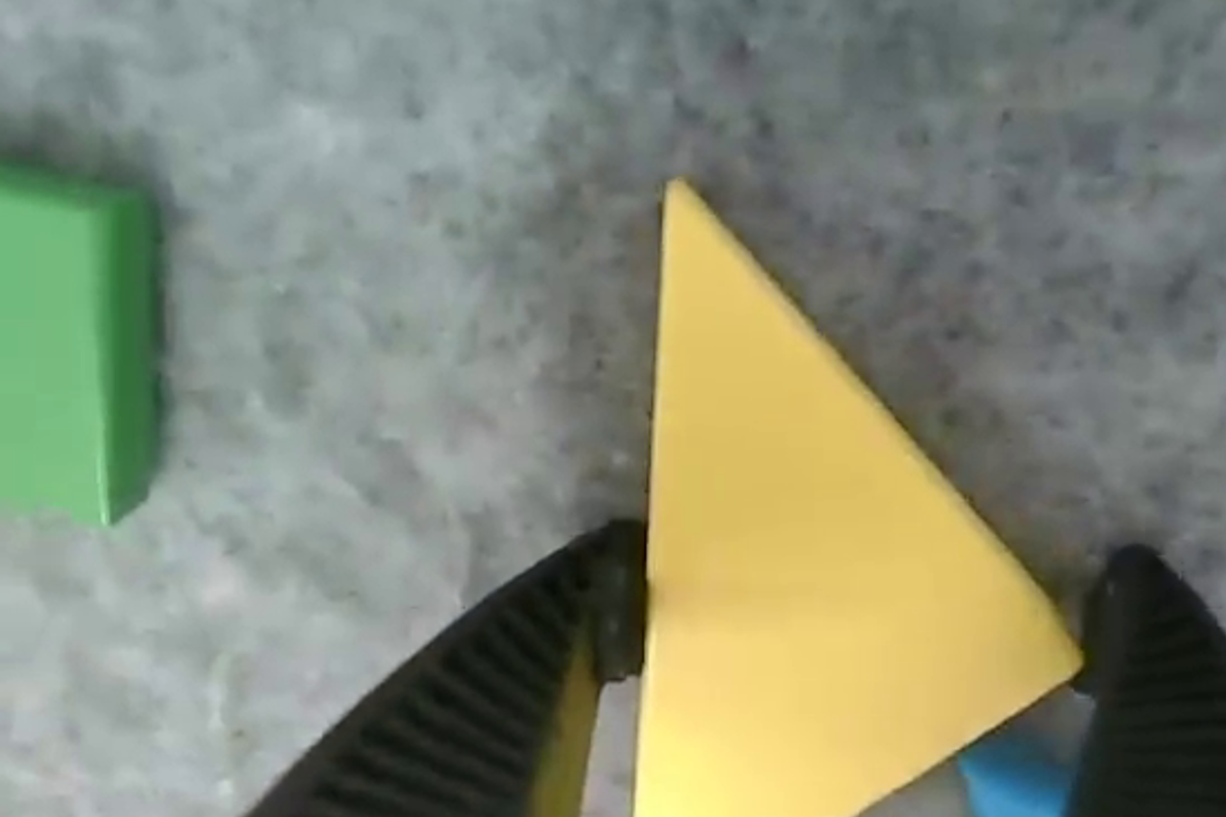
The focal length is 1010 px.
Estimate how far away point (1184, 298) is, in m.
0.11
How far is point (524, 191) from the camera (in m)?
0.10
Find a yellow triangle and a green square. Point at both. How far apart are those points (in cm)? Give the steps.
Yellow triangle: pixel (784, 618), depth ≈ 11.3 cm
Green square: pixel (65, 348), depth ≈ 10.2 cm
Gap in the image plane ≈ 7.8 cm
Depth gap = 11.3 − 10.2 = 1.1 cm
Straight-line distance = √(gap in the image plane² + depth gap²) = √(7.8² + 1.1²) = 7.9 cm
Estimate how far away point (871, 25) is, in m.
0.10
